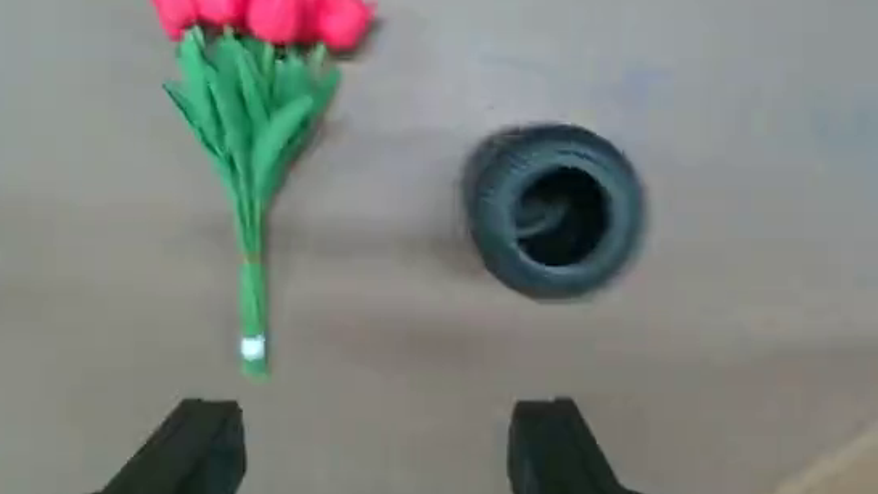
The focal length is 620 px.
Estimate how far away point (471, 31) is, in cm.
49.7
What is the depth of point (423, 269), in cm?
52.5
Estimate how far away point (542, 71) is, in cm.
49.9
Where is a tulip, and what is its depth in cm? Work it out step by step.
Location: (346, 15)
Edge pixels: (321, 4), (363, 35)
Size in pixels = √((363 - 321)² + (35 - 4)²) = 52 px
Real size ≈ 3.6 cm
Distance from the camera = focal length · real size / size in pixels = 620 · 3.6 / 52 = 42.9 cm
